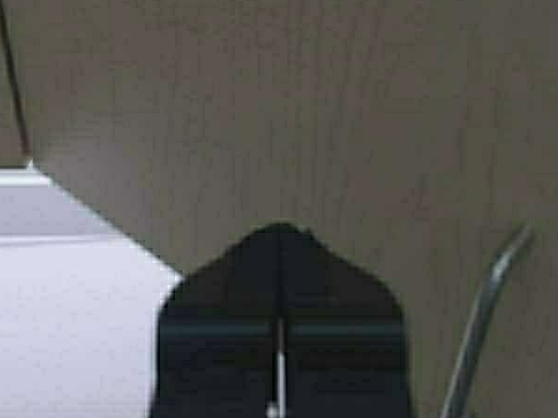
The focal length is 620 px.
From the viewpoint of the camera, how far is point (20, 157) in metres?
0.565

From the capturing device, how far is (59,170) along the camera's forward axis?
53.0cm

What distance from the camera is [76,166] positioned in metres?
0.496

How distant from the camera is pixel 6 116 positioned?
534 millimetres

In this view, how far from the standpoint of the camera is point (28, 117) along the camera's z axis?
1.762ft
